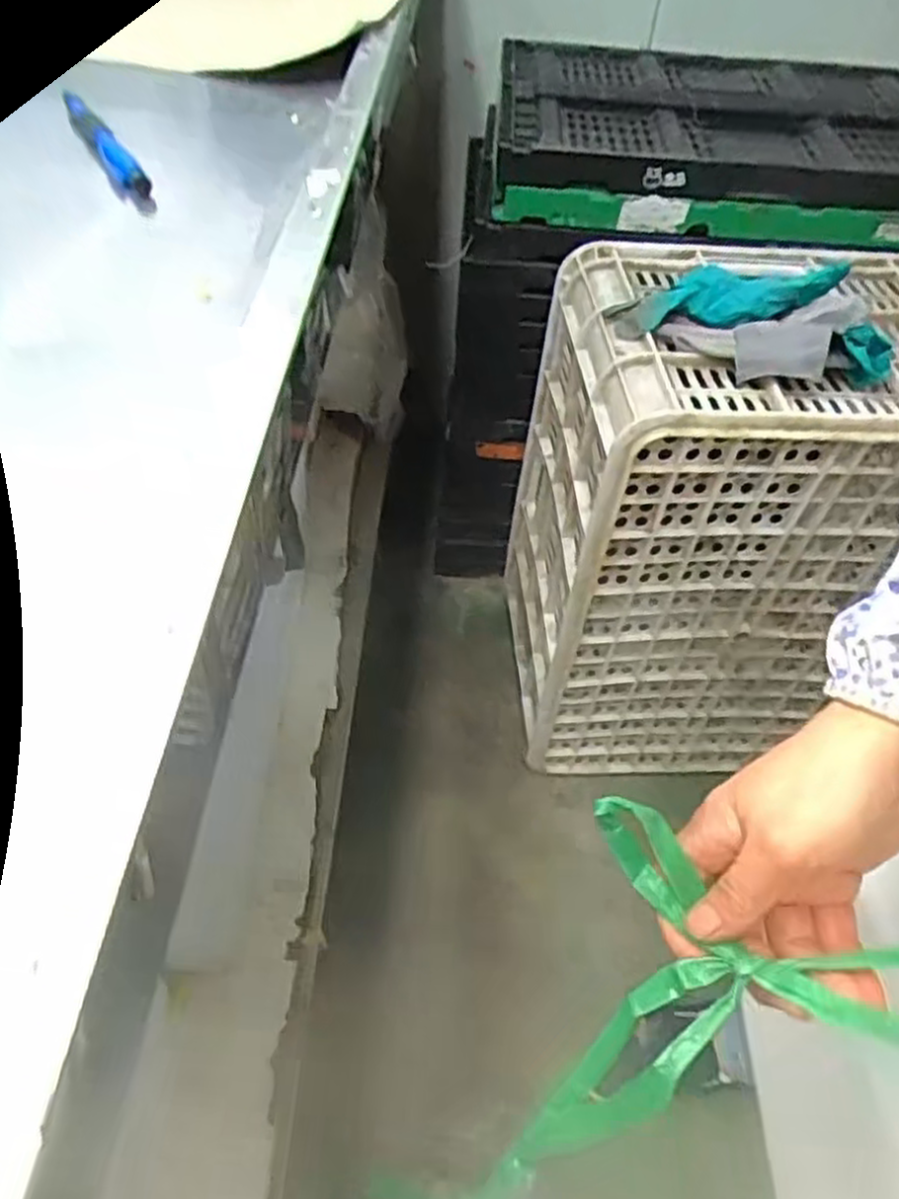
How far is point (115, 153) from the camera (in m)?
0.391
